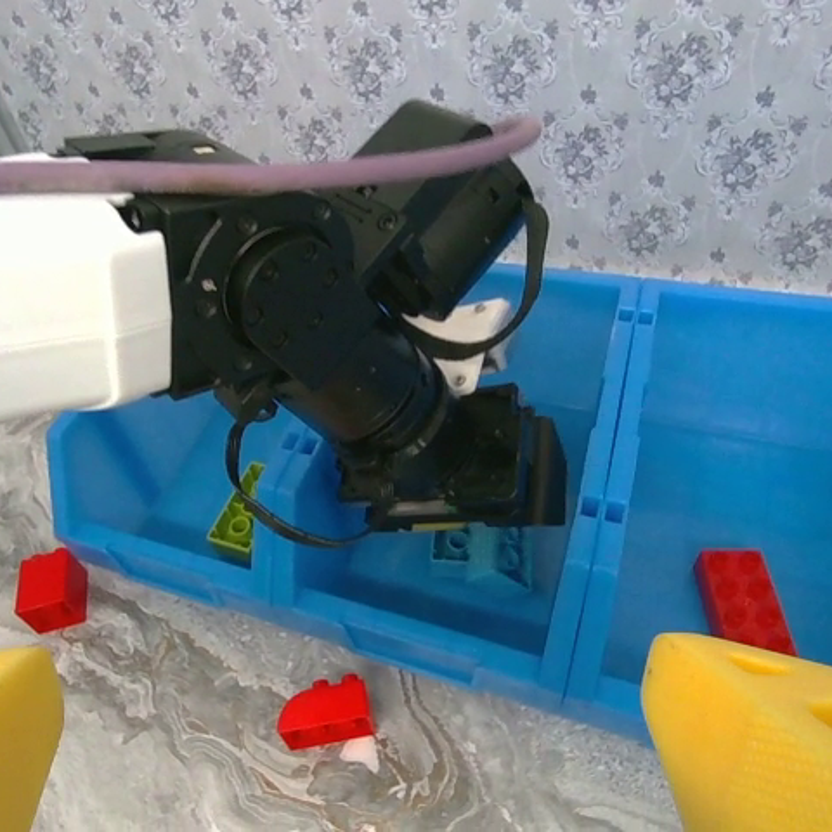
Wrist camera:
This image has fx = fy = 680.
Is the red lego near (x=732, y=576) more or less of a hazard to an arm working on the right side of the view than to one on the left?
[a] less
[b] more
b
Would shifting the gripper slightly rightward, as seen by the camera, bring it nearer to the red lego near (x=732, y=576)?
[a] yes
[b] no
a
